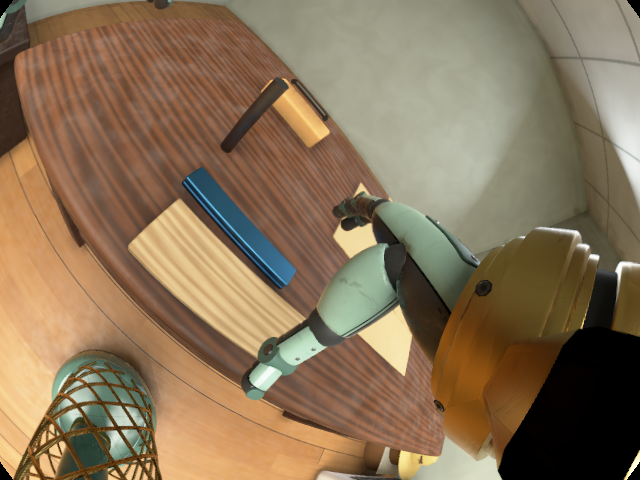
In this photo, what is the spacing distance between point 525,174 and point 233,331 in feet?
10.494

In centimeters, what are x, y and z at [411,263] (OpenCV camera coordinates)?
(2.8, 0.7, 6.9)

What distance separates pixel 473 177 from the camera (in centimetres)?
230.8

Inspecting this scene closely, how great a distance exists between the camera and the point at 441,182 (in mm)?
2524

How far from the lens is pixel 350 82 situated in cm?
217.8

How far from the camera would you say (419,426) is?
0.429 m

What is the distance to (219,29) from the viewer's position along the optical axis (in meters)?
0.366

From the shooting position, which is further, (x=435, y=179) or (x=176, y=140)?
(x=435, y=179)

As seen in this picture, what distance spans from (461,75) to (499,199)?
1.553m

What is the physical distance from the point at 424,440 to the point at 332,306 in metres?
0.685

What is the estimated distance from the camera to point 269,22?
1.902 m

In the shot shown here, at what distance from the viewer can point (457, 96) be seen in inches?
72.33

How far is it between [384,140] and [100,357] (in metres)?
2.929

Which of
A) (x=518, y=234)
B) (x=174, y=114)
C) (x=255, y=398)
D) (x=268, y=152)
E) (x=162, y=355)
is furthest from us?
(x=518, y=234)

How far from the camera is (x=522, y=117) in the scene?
1613mm

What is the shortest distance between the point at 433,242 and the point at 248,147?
1.092 feet

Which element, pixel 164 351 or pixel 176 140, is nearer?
pixel 176 140

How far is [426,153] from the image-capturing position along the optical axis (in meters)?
2.386

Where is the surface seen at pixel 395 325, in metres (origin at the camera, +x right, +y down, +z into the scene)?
(0.162, 0.183, 0.463)

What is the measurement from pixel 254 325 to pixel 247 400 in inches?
38.07

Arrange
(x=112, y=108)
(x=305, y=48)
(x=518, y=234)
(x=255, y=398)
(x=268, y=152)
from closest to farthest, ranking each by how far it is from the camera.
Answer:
(x=255, y=398)
(x=112, y=108)
(x=268, y=152)
(x=305, y=48)
(x=518, y=234)

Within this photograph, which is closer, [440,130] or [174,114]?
[174,114]

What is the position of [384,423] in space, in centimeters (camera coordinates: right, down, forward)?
(12.5, 35.5, 34.5)
